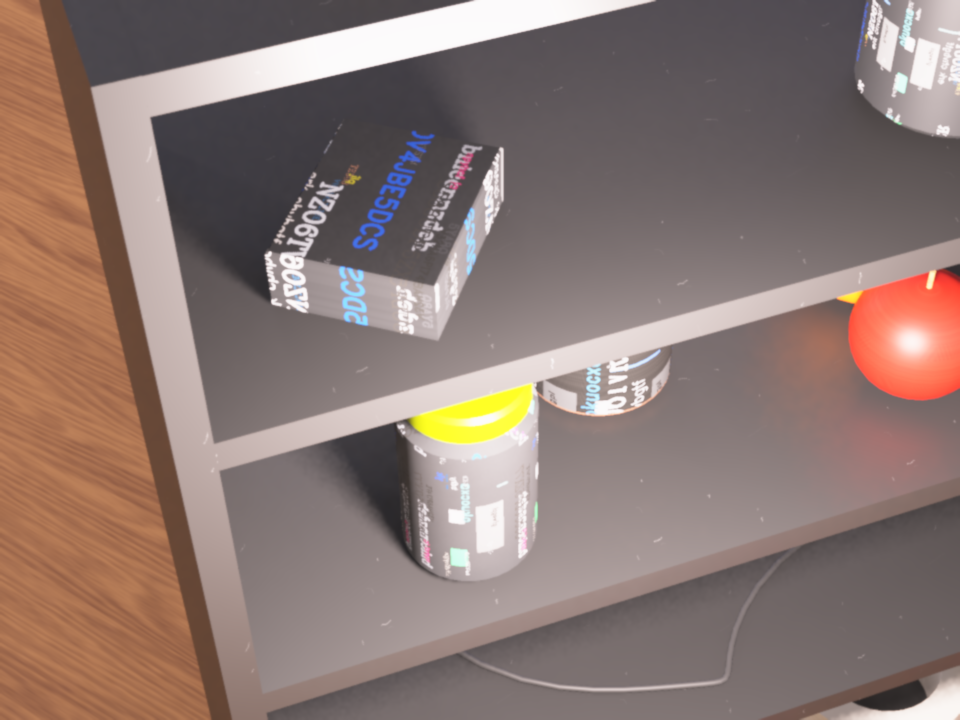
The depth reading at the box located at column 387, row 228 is 65.2cm.
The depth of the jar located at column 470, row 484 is 71.8cm.
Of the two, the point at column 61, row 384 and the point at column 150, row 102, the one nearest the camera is the point at column 150, row 102.
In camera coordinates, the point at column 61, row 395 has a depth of 131.7cm.
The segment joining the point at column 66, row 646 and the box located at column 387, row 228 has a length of 61.1cm.
